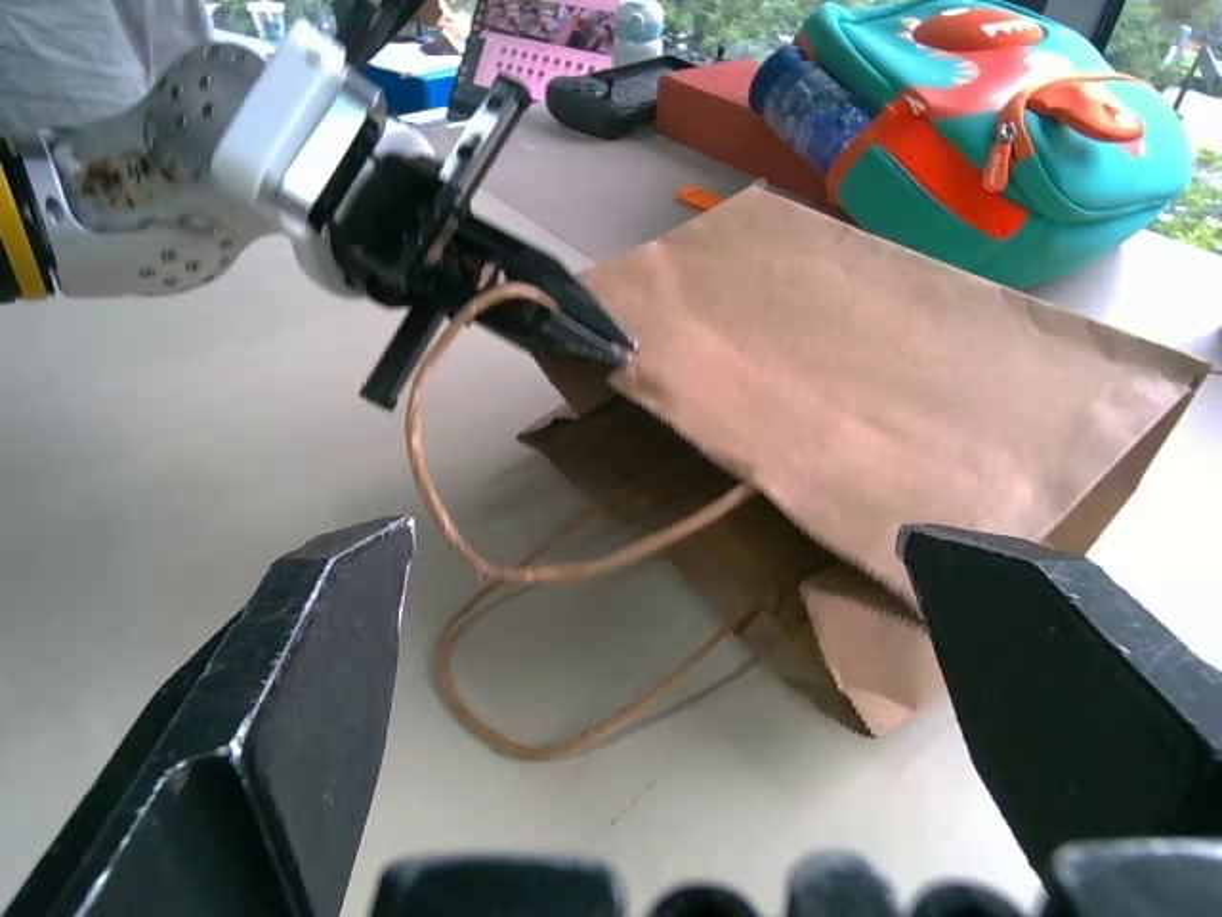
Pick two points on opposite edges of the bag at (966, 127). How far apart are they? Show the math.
Actual span ≈ 25.7 cm
Opposite edges: (823, 70), (1163, 206)
Span in the image = sqrt((1163 - 823)^2 + (206 - 70)^2) = 366 px
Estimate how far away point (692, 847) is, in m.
0.223
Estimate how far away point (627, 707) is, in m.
0.257
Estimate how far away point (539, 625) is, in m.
0.281
